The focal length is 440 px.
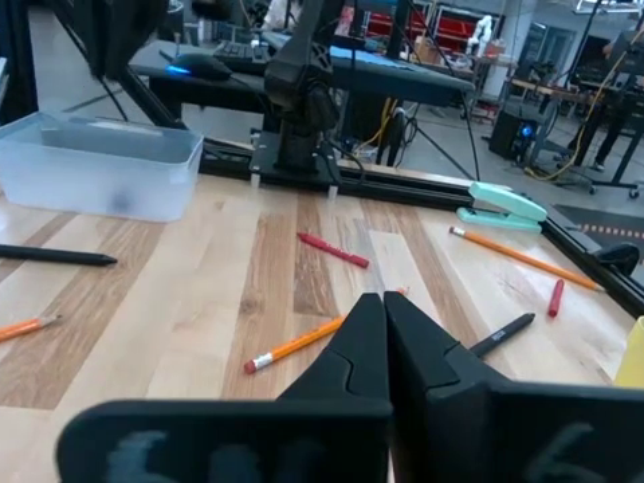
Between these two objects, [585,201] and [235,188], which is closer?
[235,188]

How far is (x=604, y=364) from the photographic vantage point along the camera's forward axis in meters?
0.368

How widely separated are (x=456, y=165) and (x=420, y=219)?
10.172 ft

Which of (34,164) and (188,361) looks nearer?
(188,361)

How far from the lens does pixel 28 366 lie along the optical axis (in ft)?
0.872

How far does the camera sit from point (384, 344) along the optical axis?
0.251ft

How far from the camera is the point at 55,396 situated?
251 millimetres

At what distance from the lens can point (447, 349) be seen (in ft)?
0.236

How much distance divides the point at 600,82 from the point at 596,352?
3963 mm

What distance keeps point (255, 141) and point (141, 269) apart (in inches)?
14.66

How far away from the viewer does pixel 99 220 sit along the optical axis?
0.439 meters

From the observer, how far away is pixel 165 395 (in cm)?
26.5

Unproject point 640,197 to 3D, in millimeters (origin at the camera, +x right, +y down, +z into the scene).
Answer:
(3153, -432, 4226)

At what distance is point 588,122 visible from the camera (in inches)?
148.29

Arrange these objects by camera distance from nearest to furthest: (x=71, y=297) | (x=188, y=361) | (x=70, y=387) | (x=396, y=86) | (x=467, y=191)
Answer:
(x=70, y=387) → (x=188, y=361) → (x=71, y=297) → (x=467, y=191) → (x=396, y=86)

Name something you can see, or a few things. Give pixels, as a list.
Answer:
- clear bin (93, 160)

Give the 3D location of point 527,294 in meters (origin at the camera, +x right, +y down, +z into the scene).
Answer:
(0.218, 0.056, 0.456)

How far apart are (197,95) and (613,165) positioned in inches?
185.53
